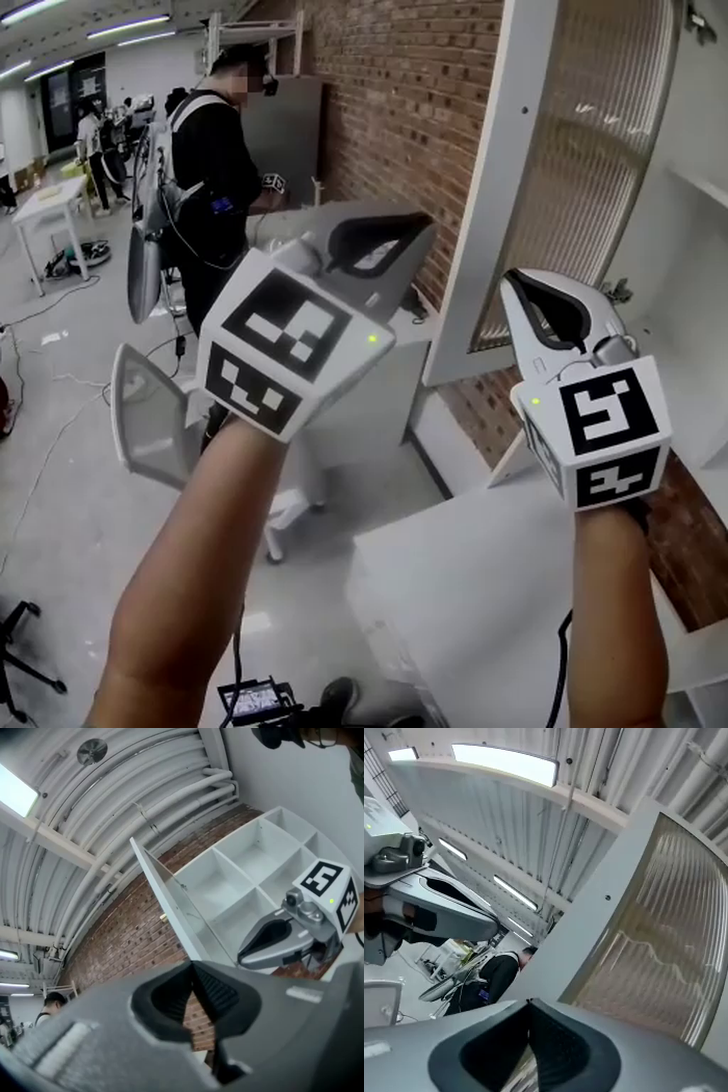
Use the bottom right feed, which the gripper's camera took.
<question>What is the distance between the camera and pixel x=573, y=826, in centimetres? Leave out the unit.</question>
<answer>163.5</answer>
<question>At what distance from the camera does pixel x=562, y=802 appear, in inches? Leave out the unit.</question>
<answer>48.7</answer>
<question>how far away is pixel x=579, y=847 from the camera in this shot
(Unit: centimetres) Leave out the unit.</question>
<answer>184.9</answer>
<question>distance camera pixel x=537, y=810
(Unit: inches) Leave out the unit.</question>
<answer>68.3</answer>
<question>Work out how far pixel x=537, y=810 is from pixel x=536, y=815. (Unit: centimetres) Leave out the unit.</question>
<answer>6.8</answer>
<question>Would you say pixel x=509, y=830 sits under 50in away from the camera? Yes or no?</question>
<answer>no</answer>
